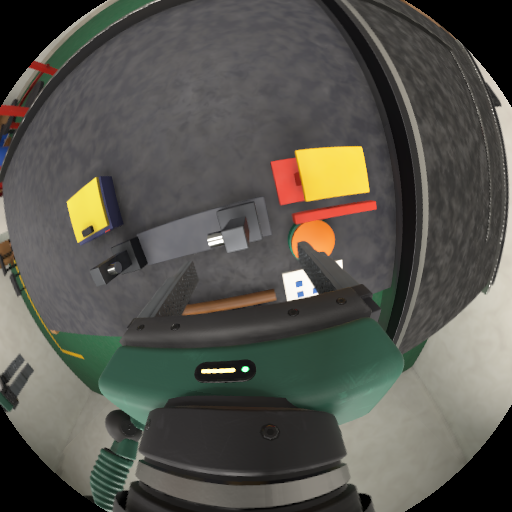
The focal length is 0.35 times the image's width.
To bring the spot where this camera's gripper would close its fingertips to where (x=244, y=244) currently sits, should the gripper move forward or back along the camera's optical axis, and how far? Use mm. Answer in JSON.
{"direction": "forward", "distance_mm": 38}

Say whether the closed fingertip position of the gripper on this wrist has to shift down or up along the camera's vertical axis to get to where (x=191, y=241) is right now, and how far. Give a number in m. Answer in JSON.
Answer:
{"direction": "up", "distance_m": 0.037}

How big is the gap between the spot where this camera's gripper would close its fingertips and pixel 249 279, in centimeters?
22.8

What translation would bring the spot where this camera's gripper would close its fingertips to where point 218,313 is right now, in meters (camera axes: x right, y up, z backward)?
(-0.006, -0.019, 0.111)

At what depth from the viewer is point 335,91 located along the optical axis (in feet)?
0.835

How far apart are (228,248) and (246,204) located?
0.366 ft

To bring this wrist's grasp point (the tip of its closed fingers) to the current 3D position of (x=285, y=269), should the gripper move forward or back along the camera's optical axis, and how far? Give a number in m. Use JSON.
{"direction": "forward", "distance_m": 0.217}

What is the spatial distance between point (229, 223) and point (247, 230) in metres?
0.029

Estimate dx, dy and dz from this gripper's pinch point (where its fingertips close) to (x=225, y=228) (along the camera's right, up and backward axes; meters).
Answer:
(-0.029, 0.042, -0.043)

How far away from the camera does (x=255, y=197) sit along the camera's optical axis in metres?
0.345

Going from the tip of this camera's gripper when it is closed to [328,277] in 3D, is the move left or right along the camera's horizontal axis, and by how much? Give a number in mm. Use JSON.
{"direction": "right", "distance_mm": 56}

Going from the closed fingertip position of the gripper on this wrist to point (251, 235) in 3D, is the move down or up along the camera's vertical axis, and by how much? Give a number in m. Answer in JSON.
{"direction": "up", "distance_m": 0.043}

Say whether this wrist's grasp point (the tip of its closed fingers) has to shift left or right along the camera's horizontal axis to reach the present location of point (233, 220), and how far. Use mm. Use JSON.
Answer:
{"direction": "left", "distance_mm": 26}

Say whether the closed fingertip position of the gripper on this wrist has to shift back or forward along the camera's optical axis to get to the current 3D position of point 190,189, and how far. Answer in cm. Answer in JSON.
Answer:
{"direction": "forward", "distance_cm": 14.9}

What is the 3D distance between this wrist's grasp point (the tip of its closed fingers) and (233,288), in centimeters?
24.5

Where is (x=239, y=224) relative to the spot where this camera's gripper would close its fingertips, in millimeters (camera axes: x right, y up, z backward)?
(-11, 48, -46)

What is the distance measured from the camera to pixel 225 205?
33.5 centimetres

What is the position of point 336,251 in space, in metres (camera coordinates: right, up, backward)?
(0.189, 0.011, -0.390)

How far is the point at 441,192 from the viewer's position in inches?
11.88

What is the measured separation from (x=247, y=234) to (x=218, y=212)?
0.091m
